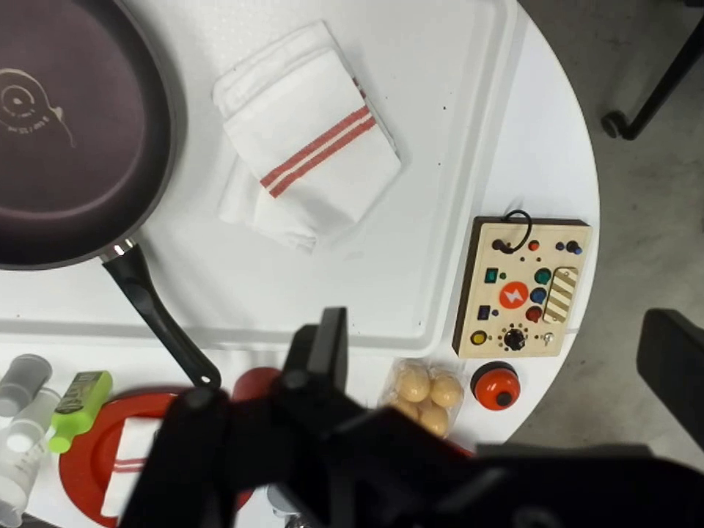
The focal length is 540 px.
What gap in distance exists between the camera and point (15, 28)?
520 mm

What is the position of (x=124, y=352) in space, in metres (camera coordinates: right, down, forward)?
(-0.278, 0.108, 0.681)

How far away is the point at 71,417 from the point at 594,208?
0.666 m

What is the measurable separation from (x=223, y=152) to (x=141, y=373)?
0.303 meters

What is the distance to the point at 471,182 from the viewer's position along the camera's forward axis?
0.631 m

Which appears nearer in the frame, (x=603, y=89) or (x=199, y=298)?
(x=199, y=298)

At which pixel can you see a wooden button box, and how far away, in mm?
(526, 286), 683 mm

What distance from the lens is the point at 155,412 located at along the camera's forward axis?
696 mm

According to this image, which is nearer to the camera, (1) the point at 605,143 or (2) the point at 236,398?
(2) the point at 236,398

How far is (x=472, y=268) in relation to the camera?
66.9 cm

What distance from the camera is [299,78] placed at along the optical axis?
0.540 m

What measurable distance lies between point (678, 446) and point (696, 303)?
0.653 metres

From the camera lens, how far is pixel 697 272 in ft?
5.485

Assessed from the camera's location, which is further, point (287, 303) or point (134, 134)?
point (287, 303)

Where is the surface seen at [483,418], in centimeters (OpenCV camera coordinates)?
(19.8, 23.2, 79.7)

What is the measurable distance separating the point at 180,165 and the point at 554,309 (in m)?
0.496

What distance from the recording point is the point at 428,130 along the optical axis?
0.607m

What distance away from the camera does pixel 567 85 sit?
0.606 m
